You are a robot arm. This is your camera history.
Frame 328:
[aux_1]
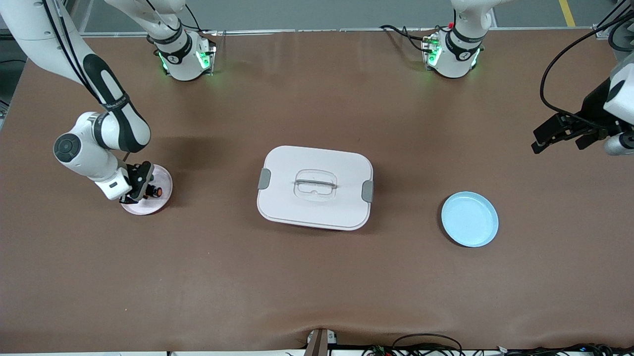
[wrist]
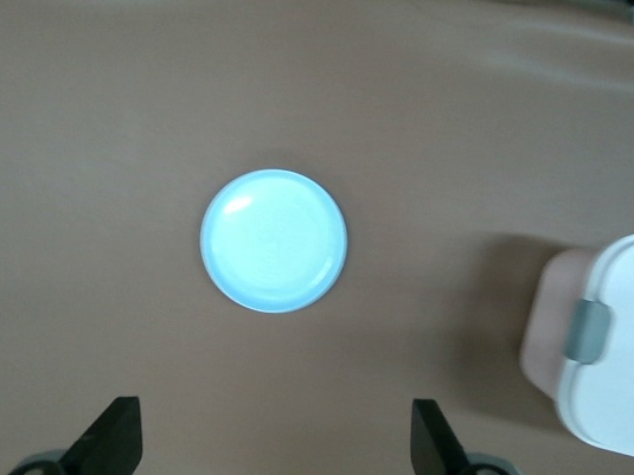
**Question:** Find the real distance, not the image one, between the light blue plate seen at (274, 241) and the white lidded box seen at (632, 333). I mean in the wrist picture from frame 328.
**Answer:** 0.42 m

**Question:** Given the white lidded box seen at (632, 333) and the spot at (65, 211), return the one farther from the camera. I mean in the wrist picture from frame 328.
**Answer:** the spot at (65, 211)

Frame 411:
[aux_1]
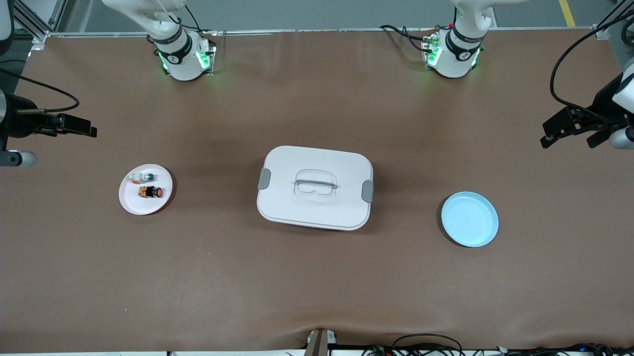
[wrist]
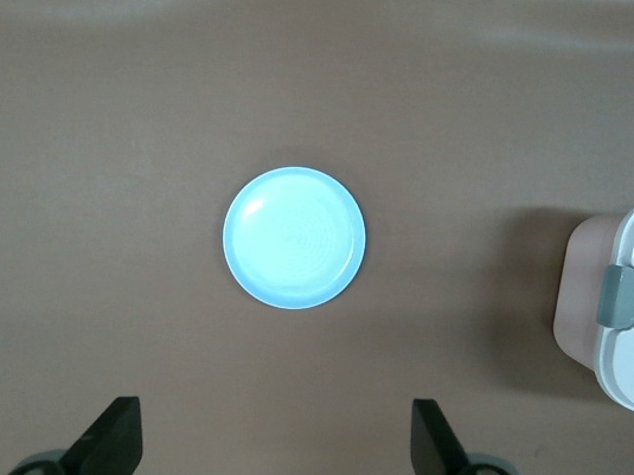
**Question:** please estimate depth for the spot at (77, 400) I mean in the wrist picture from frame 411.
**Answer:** 0.62 m

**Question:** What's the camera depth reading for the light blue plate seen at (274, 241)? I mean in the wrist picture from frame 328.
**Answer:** 0.61 m

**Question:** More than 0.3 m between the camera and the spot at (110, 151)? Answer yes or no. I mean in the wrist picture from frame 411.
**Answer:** yes

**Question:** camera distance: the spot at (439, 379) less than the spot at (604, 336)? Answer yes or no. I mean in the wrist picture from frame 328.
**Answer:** no

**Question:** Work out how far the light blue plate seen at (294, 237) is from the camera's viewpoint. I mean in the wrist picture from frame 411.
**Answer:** 0.61 m

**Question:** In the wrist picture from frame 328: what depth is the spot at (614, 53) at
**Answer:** 0.63 m

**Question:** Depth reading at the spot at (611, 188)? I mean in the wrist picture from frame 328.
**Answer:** 0.64 m

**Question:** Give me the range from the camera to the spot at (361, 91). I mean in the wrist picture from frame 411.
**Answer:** 0.62 m

